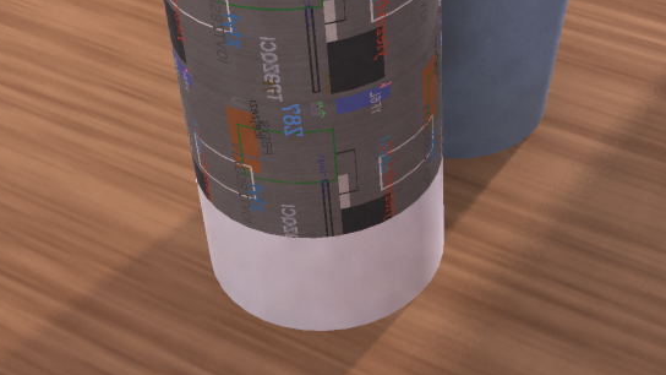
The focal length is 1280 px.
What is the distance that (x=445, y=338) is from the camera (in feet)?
1.27

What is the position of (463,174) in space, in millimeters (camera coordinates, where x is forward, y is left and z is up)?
(438, -44, 4)

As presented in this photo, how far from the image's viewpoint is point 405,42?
332 millimetres

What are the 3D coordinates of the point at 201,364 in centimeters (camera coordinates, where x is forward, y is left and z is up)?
(38.5, 3.9, -5.3)

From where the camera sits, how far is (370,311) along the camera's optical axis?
0.39 meters

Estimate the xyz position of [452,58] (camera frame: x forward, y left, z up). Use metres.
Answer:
(0.408, -0.038, 0.041)

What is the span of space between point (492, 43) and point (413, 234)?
0.07 meters

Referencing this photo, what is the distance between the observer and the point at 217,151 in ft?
1.17

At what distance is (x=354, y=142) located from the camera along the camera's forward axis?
34.2 centimetres

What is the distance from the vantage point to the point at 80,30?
20.29 inches

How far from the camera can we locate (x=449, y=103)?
42.3 centimetres

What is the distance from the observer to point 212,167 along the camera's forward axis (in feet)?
1.19

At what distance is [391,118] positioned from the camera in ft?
1.13
